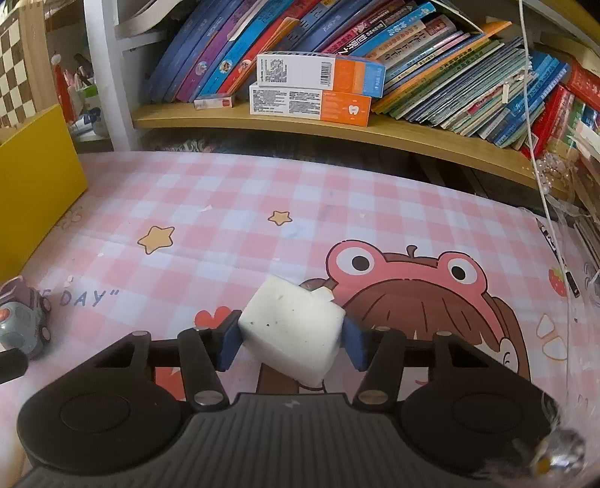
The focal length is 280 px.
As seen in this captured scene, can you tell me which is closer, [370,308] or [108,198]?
[370,308]

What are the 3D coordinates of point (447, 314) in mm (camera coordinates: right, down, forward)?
(115, 47, 177)

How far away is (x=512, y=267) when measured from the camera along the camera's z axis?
207mm

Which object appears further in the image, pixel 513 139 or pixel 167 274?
pixel 513 139

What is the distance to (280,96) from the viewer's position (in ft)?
0.975

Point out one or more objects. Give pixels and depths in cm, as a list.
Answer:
- pink checked mat [338, 210]: 25.3 cm
- white block [294, 332]: 12.7 cm

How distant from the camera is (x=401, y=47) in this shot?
0.860 ft

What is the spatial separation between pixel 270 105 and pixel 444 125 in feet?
0.782

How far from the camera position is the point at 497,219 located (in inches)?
10.09

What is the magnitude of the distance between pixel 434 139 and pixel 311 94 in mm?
163

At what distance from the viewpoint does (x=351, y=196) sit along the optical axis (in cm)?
27.0

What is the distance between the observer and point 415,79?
0.282 meters

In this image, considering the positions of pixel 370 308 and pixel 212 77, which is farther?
pixel 212 77

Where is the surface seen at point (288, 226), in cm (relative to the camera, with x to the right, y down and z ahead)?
(-0.1, -1.9, 23.8)

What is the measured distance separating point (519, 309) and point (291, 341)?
0.202 meters

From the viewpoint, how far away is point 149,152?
1.127 feet

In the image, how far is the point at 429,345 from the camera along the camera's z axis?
0.081 meters

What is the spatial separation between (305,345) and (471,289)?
0.157 m
